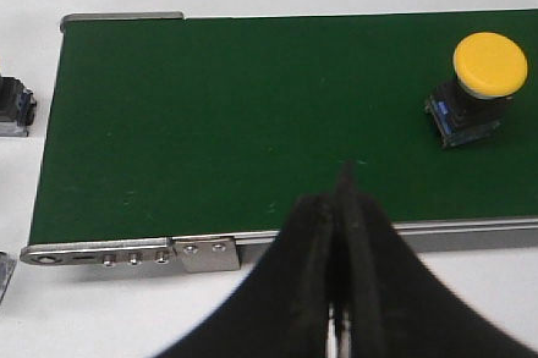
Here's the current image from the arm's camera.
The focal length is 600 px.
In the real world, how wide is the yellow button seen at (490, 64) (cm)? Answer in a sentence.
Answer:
The yellow button seen at (490, 64) has a width of 3.8 centimetres.
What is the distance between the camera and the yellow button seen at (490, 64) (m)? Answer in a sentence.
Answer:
In camera coordinates, the yellow button seen at (490, 64) has a depth of 0.320 metres.
